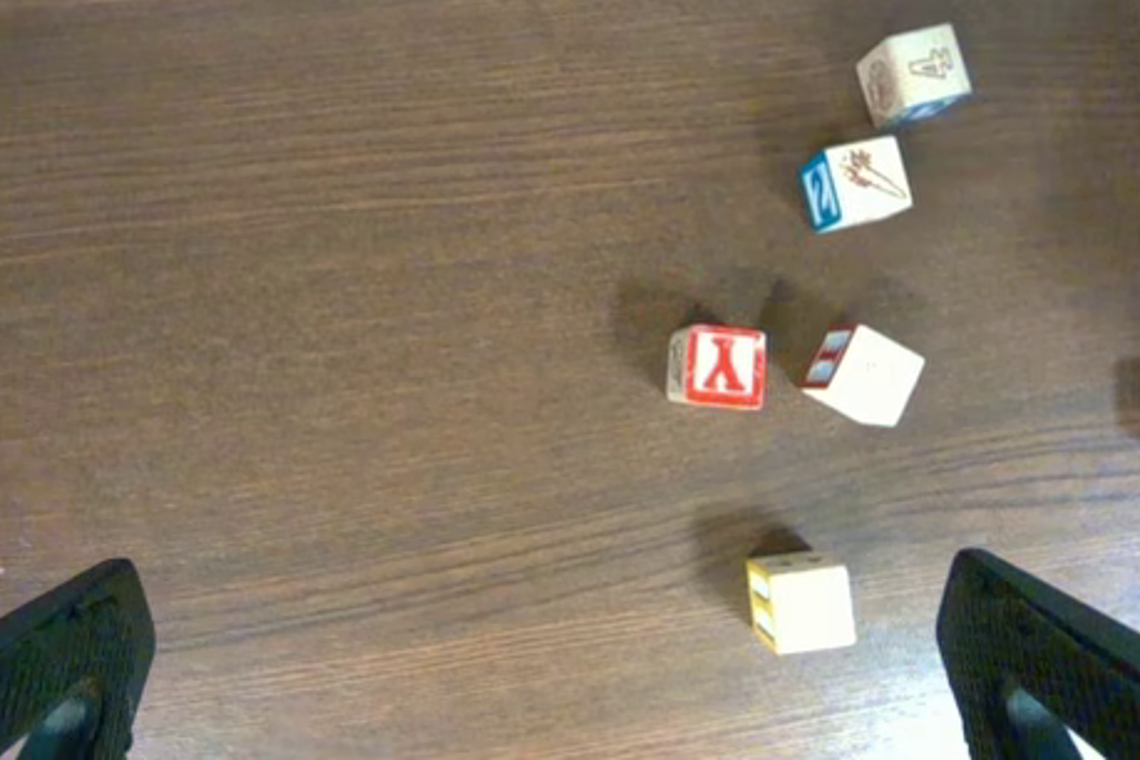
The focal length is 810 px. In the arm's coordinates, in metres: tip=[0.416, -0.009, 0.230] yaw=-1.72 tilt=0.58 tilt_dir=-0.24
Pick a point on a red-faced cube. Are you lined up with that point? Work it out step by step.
Red-faced cube: at (716, 353)
Spot straight below the gripper: (513, 467)
Error right in the picture ≈ 0.077 m
Error up in the picture ≈ 0.046 m
Picture right, in the arm's axes = (cos(yaw), sin(yaw)) = (cos(-1.72), sin(-1.72)) = (-0.149, -0.989)
Picture up, in the arm's axes = (-sin(yaw), cos(yaw)) = (0.989, -0.149)
Move = error right · picture right + error up · picture up = 0.077 · (-0.149, -0.989) + 0.046 · (0.989, -0.149) = (0.034, -0.083) m
Target = tip + move = (0.416, -0.009) + (0.034, -0.083) = (0.450, -0.092) m
Length of the move = √(0.034² + (-0.083)²) = 0.090 m
Lined up (within 0.02 m)? 0.090 ≥ 0.02, so no
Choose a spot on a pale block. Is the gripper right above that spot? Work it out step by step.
Pale block: at (855, 175)
Spot straight below the gripper: (513, 467)
Error right in the picture ≈ 0.135 m
Error up in the picture ≈ 0.119 m
Picture right, in the arm's axes = (cos(yaw), sin(yaw)) = (cos(-1.72), sin(-1.72)) = (-0.149, -0.989)
Picture up, in the arm's axes = (-sin(yaw), cos(yaw)) = (0.989, -0.149)
Move = error right · picture right + error up · picture up = 0.135 · (-0.149, -0.989) + 0.119 · (0.989, -0.149) = (0.098, -0.151) m
Target = tip + move = (0.416, -0.009) + (0.098, -0.151) = (0.514, -0.160) m
Length of the move = √(0.098² + (-0.151)²) = 0.180 m
Lined up (within 0.02 m)? 0.180 ≥ 0.02, so no
